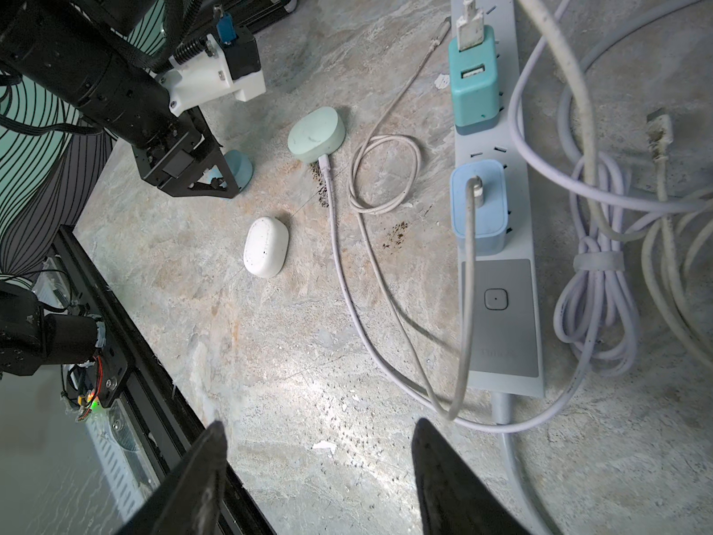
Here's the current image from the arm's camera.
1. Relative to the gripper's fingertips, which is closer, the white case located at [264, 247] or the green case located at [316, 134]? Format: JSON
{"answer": "white case"}
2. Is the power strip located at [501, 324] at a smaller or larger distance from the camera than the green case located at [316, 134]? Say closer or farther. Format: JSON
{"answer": "closer"}
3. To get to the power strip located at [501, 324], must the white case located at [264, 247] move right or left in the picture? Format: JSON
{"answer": "right"}
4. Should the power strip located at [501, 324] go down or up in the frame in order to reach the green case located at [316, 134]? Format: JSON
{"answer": "up"}
